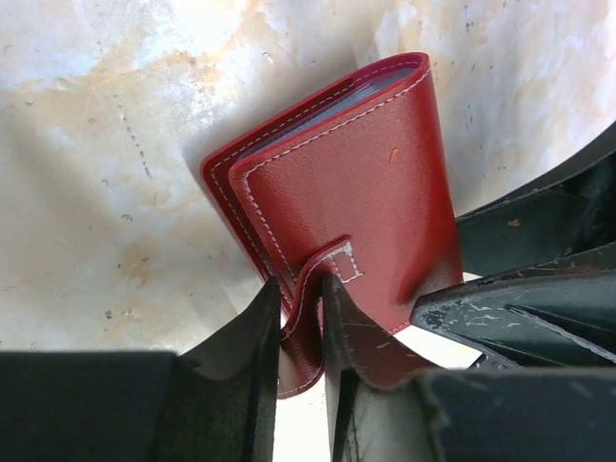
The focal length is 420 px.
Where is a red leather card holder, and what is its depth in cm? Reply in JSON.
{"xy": [325, 182], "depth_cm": 12.9}
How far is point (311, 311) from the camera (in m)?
0.144
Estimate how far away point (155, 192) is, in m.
0.122
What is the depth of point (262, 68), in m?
0.128
